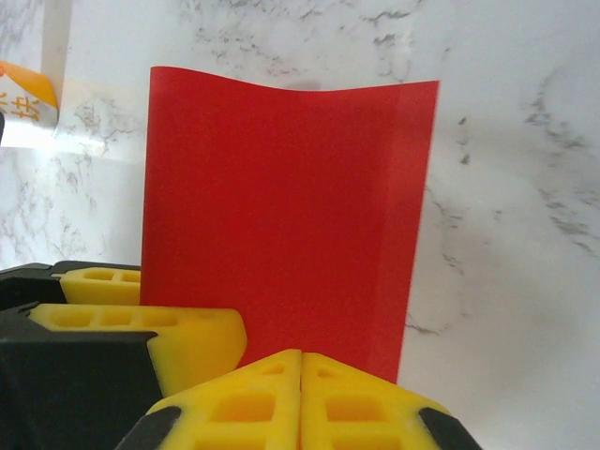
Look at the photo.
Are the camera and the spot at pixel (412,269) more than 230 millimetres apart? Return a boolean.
False
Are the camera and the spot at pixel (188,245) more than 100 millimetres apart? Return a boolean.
True
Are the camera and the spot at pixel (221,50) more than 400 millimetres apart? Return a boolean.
False
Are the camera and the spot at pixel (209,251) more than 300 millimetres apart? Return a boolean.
False
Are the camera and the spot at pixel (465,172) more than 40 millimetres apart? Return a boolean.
True
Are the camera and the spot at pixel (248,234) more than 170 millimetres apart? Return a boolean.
False
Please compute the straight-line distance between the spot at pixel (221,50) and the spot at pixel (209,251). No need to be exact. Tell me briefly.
About 94 millimetres, straight-line.
